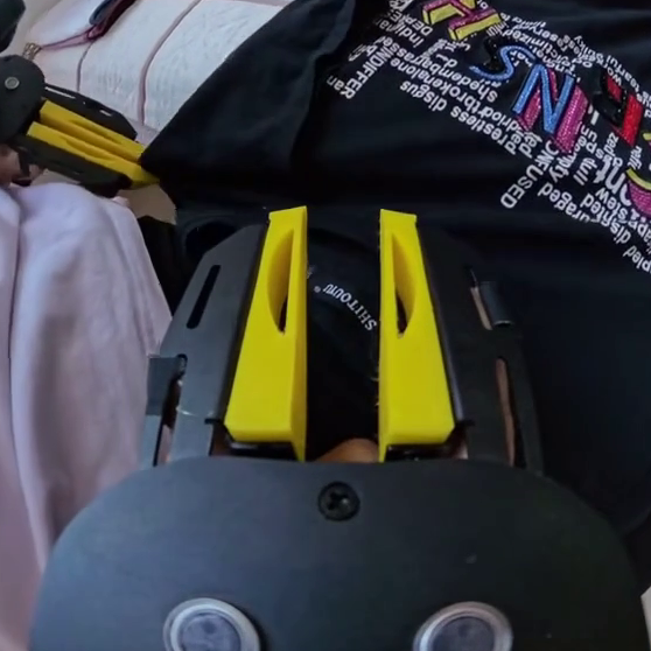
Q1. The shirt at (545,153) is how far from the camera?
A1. around 6.3 inches

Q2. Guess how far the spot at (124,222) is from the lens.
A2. around 7.6 inches

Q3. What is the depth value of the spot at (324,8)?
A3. around 7.2 inches

